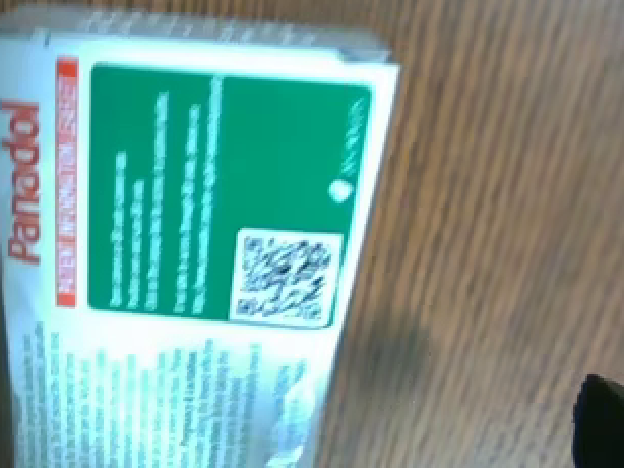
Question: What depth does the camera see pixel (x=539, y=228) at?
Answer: The camera is 122 mm from pixel (x=539, y=228).

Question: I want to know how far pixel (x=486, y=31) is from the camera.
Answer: The depth is 106 mm.

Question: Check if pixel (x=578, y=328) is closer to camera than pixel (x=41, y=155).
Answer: no

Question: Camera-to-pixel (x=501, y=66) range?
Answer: Looks like 109 mm.

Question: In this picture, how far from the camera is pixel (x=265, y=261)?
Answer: I'd estimate 87 mm.

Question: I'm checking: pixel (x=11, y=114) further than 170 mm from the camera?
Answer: no

